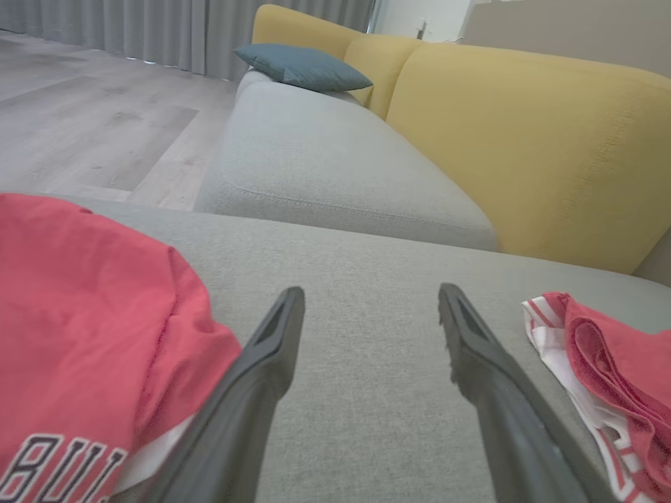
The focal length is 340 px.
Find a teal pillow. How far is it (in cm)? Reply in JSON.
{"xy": [302, 67], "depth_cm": 142.9}
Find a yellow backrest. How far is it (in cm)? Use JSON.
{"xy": [572, 140], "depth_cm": 59.9}
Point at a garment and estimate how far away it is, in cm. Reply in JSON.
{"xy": [78, 350], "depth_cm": 15.3}
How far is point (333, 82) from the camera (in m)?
1.52
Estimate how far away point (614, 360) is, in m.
0.22
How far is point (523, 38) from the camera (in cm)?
121.1
